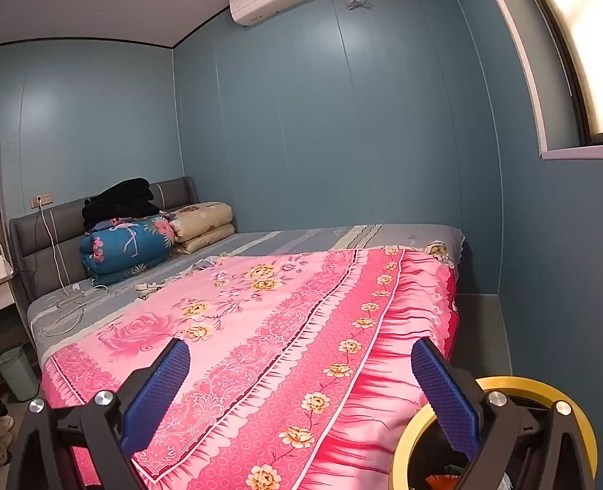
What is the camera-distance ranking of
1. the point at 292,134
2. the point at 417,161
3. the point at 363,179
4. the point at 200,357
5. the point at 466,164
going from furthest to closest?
the point at 292,134 → the point at 363,179 → the point at 417,161 → the point at 466,164 → the point at 200,357

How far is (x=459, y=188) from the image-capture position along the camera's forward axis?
143.6cm

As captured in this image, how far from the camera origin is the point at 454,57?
1190 millimetres

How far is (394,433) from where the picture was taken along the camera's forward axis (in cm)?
31.6

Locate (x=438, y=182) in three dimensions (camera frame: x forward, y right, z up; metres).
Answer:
(1.498, 0.826, 0.390)

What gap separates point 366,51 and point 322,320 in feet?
5.611

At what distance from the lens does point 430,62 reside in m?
1.282

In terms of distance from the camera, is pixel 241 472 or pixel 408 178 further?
pixel 408 178

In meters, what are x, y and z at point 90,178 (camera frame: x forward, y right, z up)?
(1.765, -1.761, 0.587)

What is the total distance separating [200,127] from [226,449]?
264.8 cm

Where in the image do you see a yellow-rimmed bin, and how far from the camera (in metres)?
[403,463], 0.210 metres

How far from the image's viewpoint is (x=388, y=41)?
136.2 cm

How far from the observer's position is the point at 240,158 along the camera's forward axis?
2.219m

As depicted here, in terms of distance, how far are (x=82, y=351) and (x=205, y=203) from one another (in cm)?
175.3

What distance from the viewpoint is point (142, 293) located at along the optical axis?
1079 mm

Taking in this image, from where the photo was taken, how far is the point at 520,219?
37.48 inches

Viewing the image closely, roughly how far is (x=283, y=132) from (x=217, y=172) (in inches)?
31.65

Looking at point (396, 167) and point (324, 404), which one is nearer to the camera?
point (324, 404)
